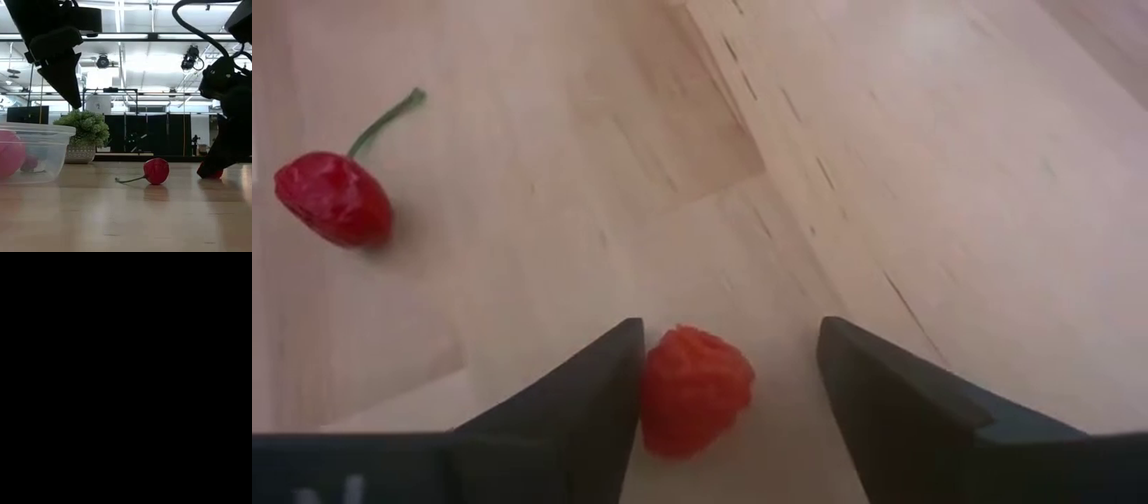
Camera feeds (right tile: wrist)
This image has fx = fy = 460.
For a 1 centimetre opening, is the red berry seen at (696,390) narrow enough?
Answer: No
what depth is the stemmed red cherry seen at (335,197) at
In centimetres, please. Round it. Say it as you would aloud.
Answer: Eleven centimetres
